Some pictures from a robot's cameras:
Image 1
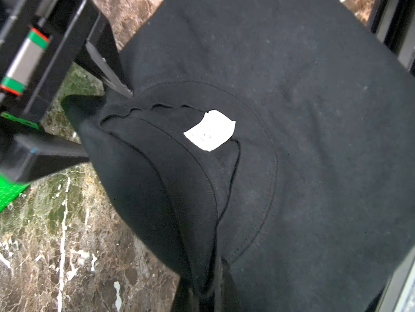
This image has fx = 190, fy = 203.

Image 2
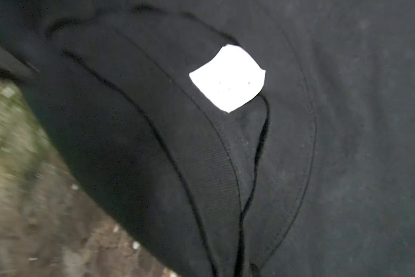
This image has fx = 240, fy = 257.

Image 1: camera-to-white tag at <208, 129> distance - 15.8 cm
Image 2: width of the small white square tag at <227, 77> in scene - 3.3 cm
